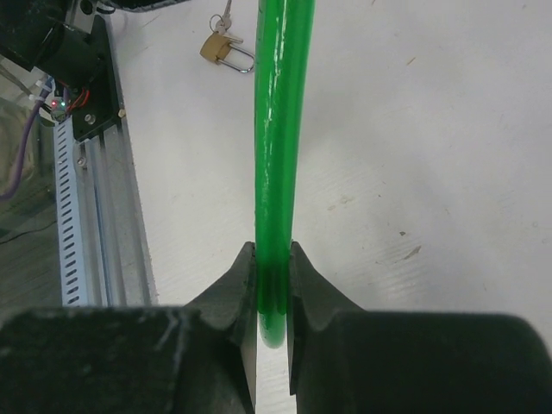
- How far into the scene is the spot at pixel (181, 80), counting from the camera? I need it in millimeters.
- about 391 millimeters
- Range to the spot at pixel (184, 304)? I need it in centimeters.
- about 31.2 centimeters
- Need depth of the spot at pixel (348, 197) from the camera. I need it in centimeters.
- about 28.1 centimeters
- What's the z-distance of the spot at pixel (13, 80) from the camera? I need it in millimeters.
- about 646 millimeters
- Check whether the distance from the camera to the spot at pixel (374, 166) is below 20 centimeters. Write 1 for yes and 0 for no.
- 0
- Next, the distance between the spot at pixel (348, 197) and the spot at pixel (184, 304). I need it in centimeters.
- about 17.9 centimeters
